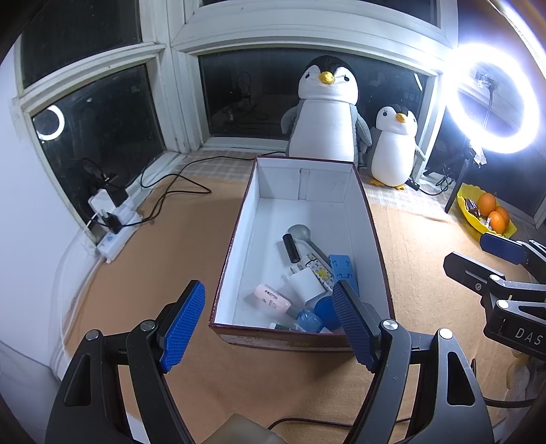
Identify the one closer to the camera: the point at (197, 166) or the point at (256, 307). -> point at (256, 307)
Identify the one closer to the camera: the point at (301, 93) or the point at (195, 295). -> point at (195, 295)
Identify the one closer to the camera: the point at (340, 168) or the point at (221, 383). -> point at (221, 383)
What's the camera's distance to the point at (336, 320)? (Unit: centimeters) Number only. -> 26.5
